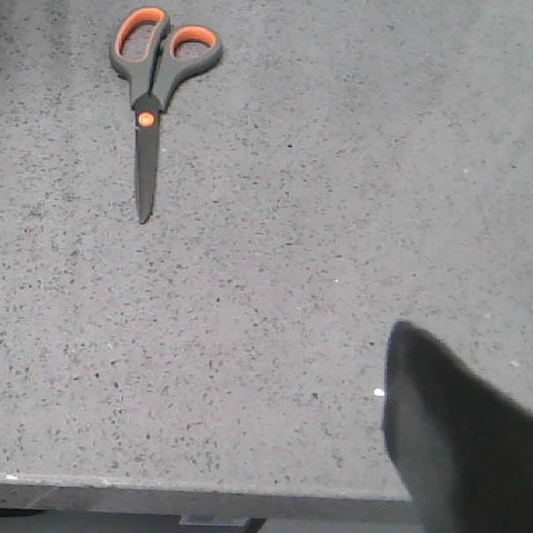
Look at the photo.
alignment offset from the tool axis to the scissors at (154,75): 2 centimeters to the left; 1 centimeter up.
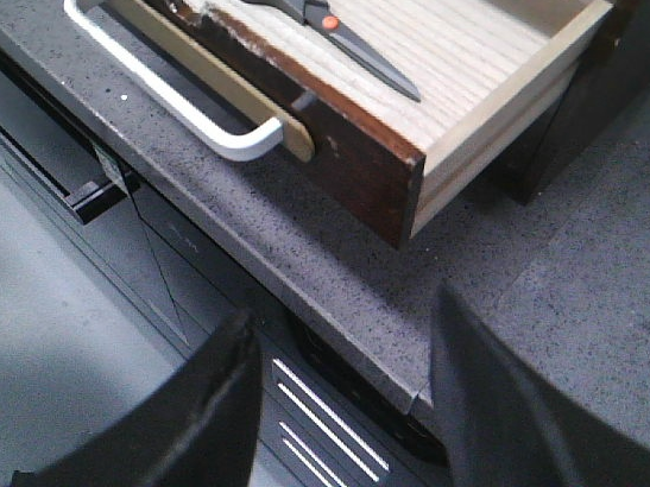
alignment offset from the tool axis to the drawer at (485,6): 9 centimeters to the right; 5 centimeters up.
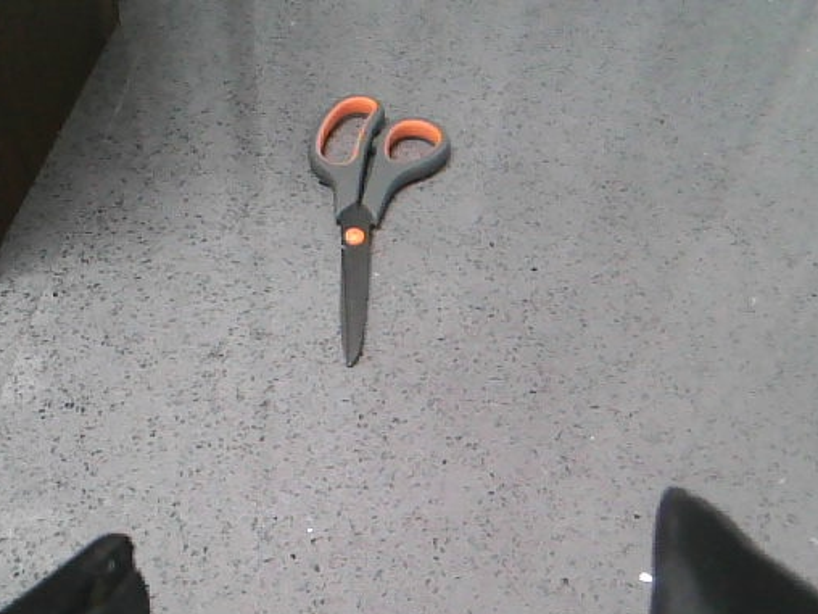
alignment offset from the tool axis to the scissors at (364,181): 2 centimeters to the left; 1 centimeter up.
